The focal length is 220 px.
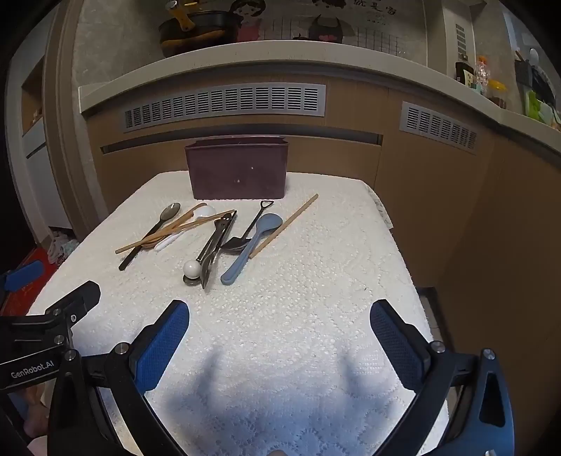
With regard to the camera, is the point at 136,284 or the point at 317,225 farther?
the point at 317,225

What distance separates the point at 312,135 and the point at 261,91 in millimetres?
163

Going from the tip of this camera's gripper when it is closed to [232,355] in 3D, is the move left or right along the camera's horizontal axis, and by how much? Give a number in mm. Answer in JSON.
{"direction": "left", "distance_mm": 41}

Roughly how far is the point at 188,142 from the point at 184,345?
0.515 metres

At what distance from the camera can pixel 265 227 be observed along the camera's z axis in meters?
0.299

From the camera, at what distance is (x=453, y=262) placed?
60.9 cm

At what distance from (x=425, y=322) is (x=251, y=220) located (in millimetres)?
283

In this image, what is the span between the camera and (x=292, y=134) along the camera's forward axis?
478 millimetres

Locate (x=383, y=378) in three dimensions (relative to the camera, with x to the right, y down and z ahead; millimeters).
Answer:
(90, 121, 141)

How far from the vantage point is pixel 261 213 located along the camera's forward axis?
356 mm

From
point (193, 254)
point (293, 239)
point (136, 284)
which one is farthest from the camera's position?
point (293, 239)

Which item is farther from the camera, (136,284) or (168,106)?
(168,106)

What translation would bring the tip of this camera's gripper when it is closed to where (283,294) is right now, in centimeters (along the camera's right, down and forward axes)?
(0.4, 2.3, 9.1)

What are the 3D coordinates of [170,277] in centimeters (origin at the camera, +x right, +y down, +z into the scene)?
(-13.0, 4.8, 23.2)

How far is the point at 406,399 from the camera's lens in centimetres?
12.0

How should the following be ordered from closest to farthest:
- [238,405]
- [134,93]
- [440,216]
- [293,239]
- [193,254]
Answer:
1. [238,405]
2. [193,254]
3. [293,239]
4. [134,93]
5. [440,216]

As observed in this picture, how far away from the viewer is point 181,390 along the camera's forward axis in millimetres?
129

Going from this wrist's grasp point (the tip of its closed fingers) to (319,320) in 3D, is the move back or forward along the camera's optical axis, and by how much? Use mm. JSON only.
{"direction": "forward", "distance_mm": 66}

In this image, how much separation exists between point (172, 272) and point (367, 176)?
48.9 cm

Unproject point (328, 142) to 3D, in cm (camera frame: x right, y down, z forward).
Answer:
(11.9, -22.9, 47.2)

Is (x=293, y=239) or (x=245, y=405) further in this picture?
(x=293, y=239)

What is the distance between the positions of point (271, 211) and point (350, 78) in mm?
363

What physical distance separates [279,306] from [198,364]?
9.7cm

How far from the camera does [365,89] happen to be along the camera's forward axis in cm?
38.2

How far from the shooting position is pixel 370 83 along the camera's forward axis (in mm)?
369

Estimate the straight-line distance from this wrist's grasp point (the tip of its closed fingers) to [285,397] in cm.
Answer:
8.8

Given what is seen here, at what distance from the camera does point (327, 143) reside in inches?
18.69
